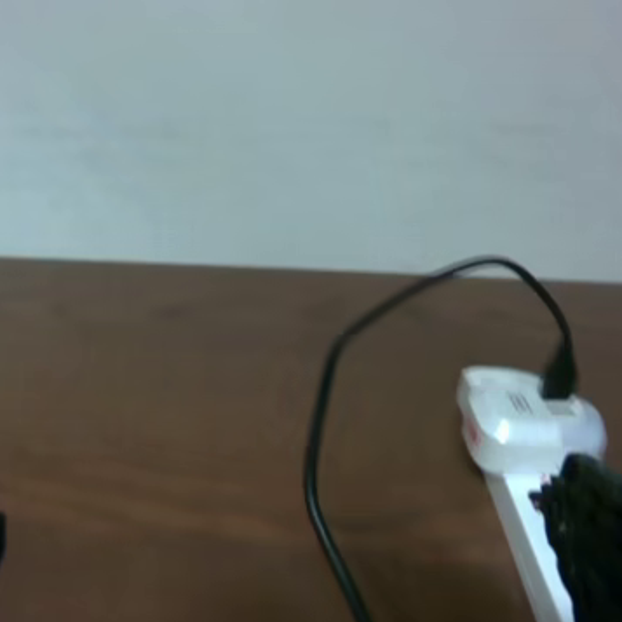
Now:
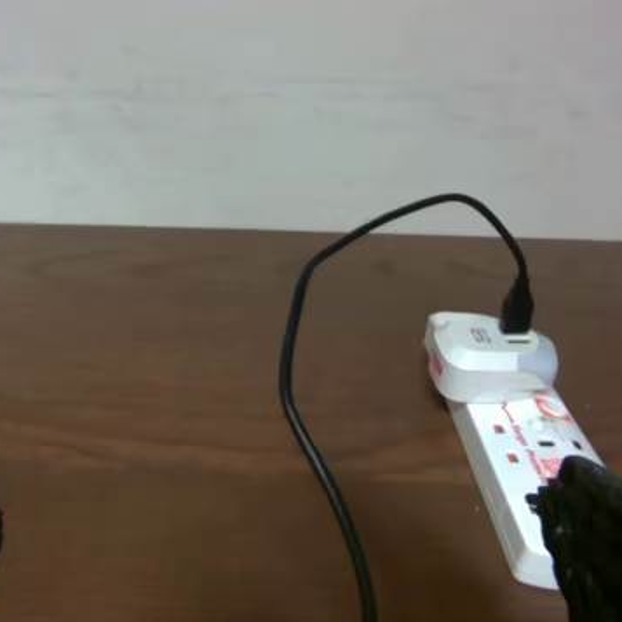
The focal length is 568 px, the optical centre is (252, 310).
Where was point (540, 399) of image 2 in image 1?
hidden
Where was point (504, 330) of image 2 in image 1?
[545, 395]
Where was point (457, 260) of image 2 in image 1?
[494, 305]
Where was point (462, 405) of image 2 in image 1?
[499, 477]
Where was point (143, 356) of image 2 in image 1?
[165, 407]
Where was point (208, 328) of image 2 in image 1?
[232, 377]
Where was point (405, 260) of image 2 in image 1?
[438, 304]
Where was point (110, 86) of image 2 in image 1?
[140, 125]
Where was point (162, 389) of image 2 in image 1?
[183, 445]
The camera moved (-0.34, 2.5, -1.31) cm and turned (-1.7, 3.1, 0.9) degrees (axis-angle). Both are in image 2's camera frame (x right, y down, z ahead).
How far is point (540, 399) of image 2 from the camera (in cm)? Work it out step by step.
In image 1: hidden, so can't triangulate
Depth by eye: about 33.7 cm
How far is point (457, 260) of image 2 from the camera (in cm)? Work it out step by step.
In image 1: (494, 305)
Lens distortion: small
Without the rotation = (494, 305) rotated by (1.7, -3.1, -0.9) degrees = (458, 285)
Shift in y = 285 - 260 = 25 px
Pixels from centre = 285 - 310 = -25 px
Depth = (focal length * move down - pixels from centre * move ahead) / shift = (568 * 2.5 - (-25) * (-1.31)) / 25 = (1420 - 32.75) / 25 = 1387.25 / 25 = 55.5 cm
